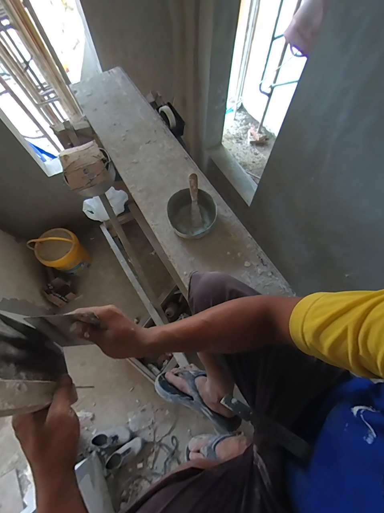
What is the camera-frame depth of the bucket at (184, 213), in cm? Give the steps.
Edges: (188, 188), (188, 239)
Actual size across the line of sight: about 16.7 cm
Size in the image = 239 - 188 = 51 px
Focal length: about 220 px
Distance = focal length * actual size / size in the image = 220 * 16.7 / 51 = 72.0 cm
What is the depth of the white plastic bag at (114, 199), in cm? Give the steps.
Edges: (85, 215), (128, 195)
Actual size across the line of sight: about 24.2 cm
Size in the image = sqrt((128 - 85)^2 + (215 - 195)^2) = 47 px
Distance = focal length * actual size / size in the image = 220 * 24.2 / 47 = 113.3 cm
